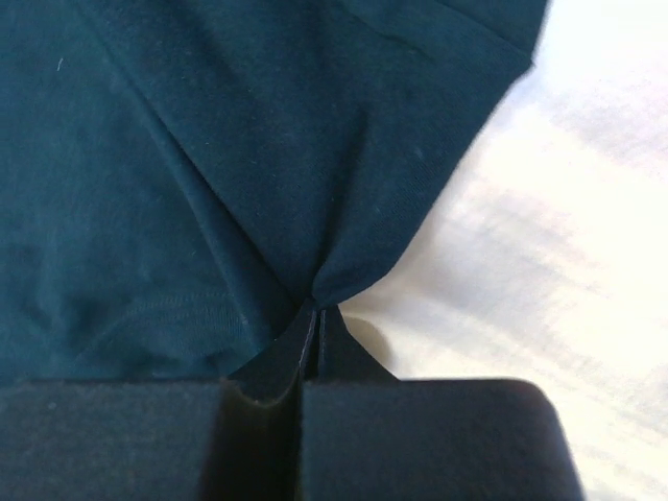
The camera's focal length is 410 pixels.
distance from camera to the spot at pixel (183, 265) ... 15 cm.
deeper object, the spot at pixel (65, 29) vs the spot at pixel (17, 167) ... The spot at pixel (17, 167).
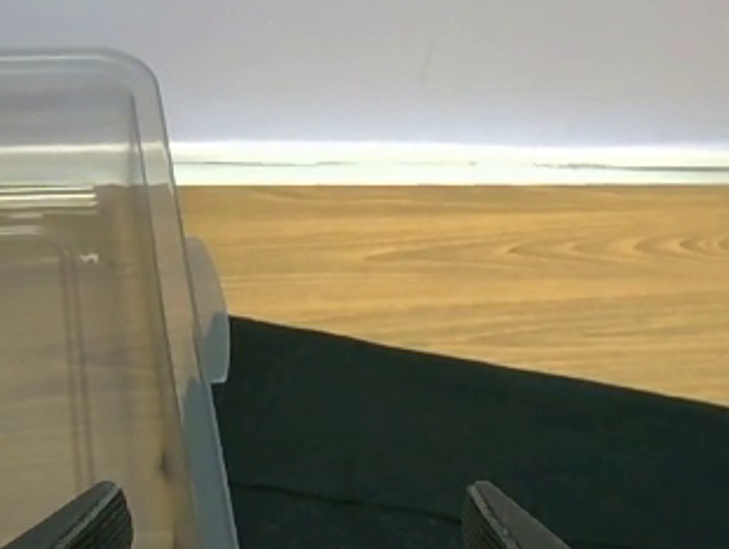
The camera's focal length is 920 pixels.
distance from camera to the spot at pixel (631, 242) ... 65 cm.
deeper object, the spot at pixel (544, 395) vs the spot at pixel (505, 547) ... The spot at pixel (544, 395).
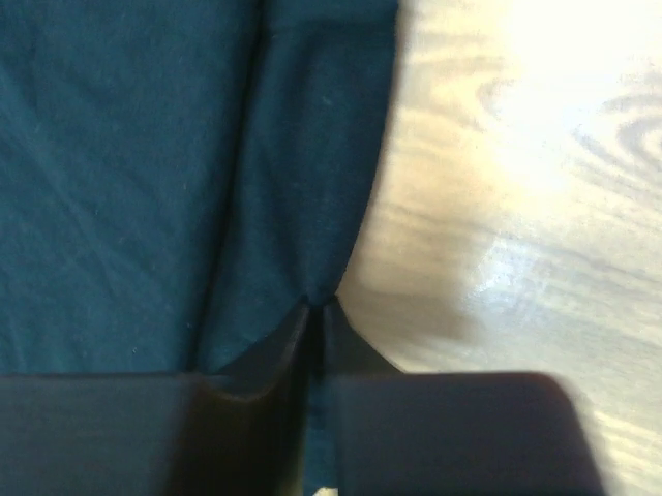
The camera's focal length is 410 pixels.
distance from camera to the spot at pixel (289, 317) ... 12 cm.
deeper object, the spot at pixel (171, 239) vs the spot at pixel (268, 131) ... The spot at pixel (171, 239).
